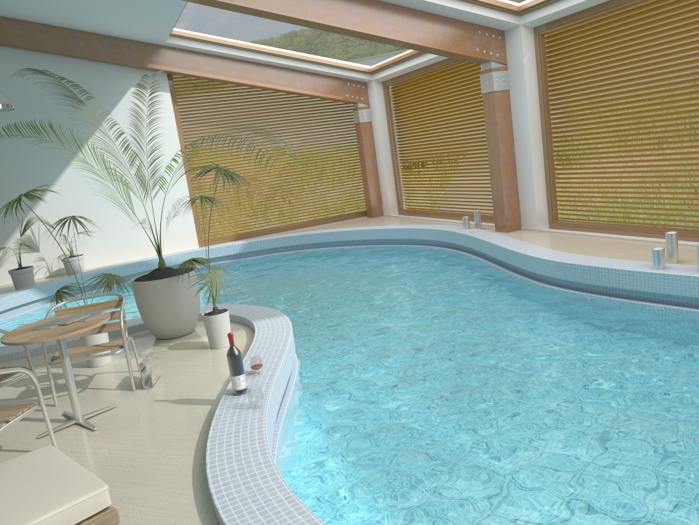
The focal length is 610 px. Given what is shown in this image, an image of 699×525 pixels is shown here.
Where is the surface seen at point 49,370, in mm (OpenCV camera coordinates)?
(-2319, 836, 4679)

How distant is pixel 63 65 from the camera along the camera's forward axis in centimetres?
1159

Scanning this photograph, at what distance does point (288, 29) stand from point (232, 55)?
25.0 feet

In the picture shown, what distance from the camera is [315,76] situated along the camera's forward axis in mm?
13236

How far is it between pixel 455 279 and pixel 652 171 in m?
2.88

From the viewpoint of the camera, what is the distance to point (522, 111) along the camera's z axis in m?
9.17

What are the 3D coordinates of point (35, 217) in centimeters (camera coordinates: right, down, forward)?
(-606, -86, 1170)

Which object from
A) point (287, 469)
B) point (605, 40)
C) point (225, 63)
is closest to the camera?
point (287, 469)

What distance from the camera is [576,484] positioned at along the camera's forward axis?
3202mm

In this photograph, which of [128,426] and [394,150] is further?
[394,150]

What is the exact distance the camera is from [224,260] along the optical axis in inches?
491

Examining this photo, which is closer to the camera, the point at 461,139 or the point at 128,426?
the point at 128,426

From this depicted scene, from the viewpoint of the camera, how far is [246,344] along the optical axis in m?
5.62

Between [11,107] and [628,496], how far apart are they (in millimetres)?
9405

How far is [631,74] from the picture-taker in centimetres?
785

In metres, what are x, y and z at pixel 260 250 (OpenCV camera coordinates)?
(-1.85, -0.25, 12.57)

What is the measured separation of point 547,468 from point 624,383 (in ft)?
4.24

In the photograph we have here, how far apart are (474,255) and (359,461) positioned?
624 cm

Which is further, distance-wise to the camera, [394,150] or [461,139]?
[394,150]

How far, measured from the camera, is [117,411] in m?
4.42

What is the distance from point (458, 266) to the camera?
8904 millimetres

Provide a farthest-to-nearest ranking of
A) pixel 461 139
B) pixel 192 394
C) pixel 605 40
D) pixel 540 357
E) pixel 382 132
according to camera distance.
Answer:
1. pixel 382 132
2. pixel 461 139
3. pixel 605 40
4. pixel 540 357
5. pixel 192 394

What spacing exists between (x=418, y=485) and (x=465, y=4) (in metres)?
7.09
